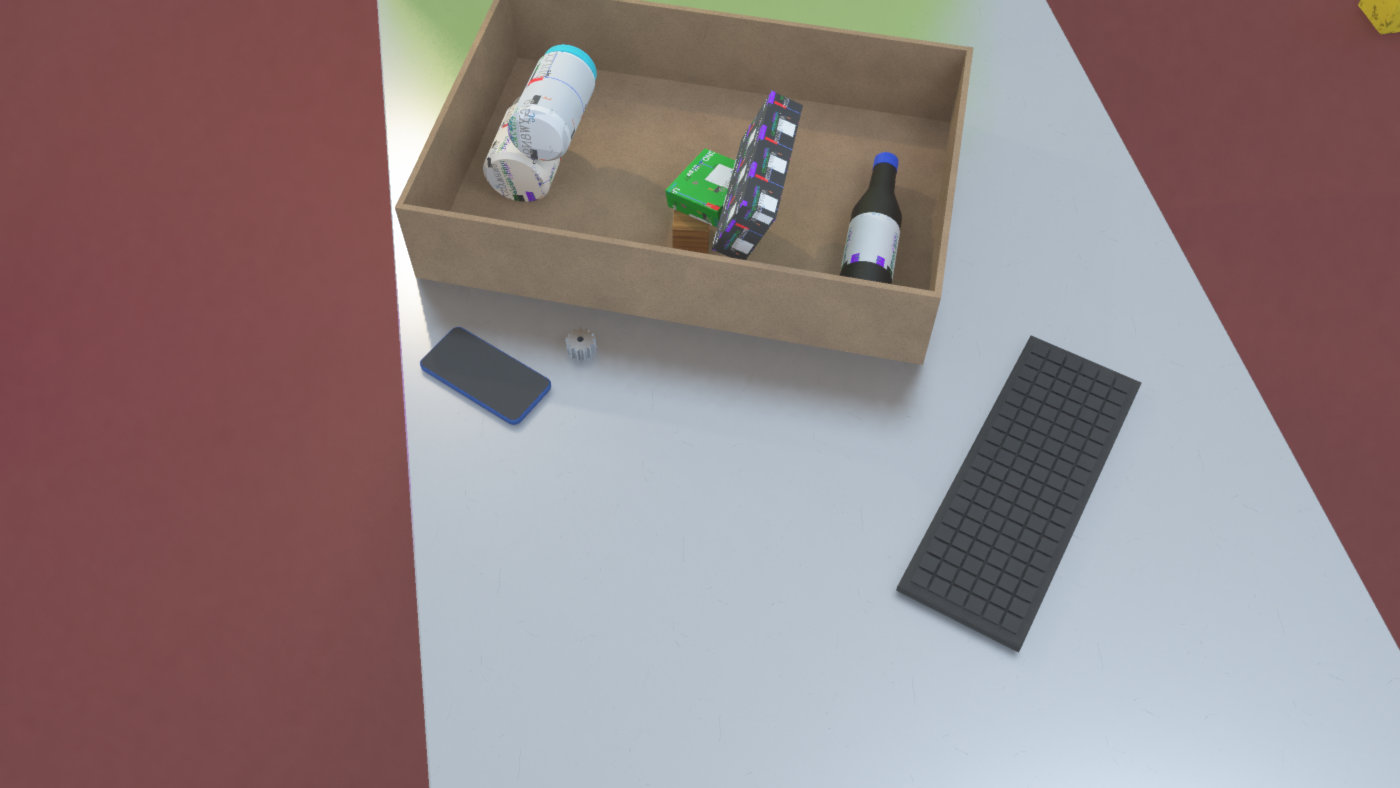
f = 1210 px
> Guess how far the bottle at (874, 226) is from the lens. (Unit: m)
The camera is 1.39 m from the bottle at (874, 226).
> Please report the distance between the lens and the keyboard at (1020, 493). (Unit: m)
Around 1.25 m.
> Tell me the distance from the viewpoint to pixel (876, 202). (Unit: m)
Roughly 1.41 m from the viewpoint.
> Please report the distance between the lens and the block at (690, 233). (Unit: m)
The block at (690, 233) sits about 1.42 m away.
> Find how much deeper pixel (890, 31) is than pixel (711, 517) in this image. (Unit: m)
My estimate is 0.43 m.
